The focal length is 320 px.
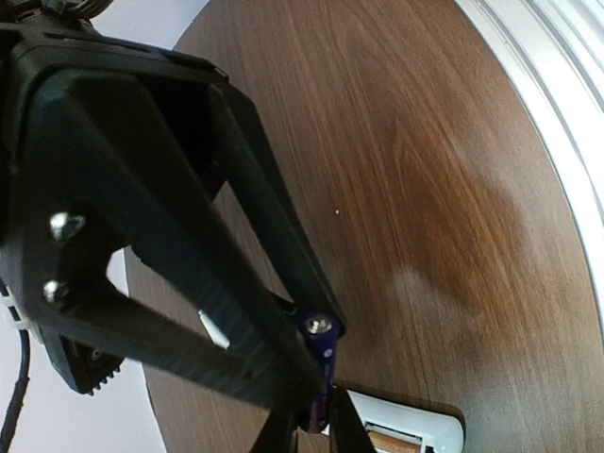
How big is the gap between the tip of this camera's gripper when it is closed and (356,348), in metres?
0.145

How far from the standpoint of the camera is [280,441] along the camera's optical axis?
6.3cm

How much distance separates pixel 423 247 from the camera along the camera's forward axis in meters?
0.199

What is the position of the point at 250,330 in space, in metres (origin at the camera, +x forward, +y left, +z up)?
(0.056, 0.011, -0.017)

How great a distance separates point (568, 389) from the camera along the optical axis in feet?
0.425

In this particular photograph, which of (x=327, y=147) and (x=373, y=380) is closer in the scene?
(x=373, y=380)

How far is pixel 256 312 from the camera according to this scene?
56 mm

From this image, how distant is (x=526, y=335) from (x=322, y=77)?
25.2 cm

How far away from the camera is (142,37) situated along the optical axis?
1.573ft

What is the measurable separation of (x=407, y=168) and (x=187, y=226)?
0.186m

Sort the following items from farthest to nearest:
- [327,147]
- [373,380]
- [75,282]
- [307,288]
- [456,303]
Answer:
[327,147], [373,380], [456,303], [307,288], [75,282]

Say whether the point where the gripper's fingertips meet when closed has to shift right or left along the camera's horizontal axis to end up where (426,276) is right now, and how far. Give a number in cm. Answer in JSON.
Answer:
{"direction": "right", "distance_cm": 7.5}

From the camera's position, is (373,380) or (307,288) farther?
(373,380)

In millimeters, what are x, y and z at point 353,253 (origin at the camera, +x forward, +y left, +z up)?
(235, -32, -13)

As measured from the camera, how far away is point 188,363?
0.063m

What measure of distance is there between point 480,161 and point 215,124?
0.161m

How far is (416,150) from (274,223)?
0.152 meters

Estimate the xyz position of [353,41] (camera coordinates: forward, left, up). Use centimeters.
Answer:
(23.4, -3.7, 16.5)

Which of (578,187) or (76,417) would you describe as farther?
(76,417)

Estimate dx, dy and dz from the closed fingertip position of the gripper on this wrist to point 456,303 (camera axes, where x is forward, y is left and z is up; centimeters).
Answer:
(9.0, -9.1, 1.1)

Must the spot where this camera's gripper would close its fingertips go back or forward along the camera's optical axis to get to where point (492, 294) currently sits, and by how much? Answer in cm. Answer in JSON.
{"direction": "forward", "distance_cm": 7.5}

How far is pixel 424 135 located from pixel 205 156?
0.528ft

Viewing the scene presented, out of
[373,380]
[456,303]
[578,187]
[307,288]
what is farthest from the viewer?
[373,380]

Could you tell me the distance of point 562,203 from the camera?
5.50 inches

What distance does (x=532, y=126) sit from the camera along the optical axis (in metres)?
0.150

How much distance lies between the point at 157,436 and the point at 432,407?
63.1cm

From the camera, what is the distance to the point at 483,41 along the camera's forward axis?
0.165 metres
